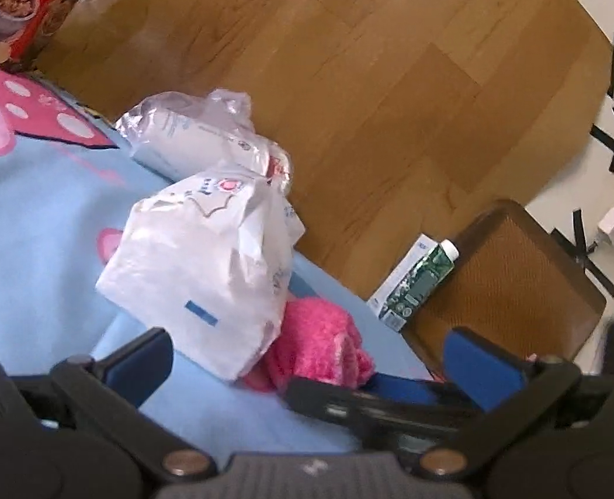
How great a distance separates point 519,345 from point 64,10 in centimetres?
75.2

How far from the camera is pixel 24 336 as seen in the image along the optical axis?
0.446 feet

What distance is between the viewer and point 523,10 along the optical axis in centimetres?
45.9

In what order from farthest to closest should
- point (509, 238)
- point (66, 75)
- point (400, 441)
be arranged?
point (509, 238)
point (66, 75)
point (400, 441)

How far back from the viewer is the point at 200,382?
0.19m

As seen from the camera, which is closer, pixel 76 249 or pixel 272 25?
pixel 76 249

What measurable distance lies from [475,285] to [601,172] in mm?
283

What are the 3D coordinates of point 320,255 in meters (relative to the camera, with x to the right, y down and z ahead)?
(0.017, 0.008, 0.564)

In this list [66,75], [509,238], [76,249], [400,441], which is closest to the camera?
[400,441]

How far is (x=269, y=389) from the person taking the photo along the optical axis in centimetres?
22.6

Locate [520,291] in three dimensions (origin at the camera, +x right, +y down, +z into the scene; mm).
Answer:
(315, 64, 587)

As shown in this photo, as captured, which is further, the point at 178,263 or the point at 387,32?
the point at 387,32

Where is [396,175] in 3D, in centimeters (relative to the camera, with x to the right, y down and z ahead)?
(11.4, -9.4, 54.0)

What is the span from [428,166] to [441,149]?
0.03 metres

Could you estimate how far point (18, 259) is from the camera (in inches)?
6.45

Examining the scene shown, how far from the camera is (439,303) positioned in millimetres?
585

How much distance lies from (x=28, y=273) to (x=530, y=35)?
1.952 feet

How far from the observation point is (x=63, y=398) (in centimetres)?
7.8

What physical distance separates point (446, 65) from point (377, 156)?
5.77 inches

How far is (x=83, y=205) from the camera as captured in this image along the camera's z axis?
0.24 metres

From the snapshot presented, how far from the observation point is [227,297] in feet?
0.62

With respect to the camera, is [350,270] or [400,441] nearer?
[400,441]
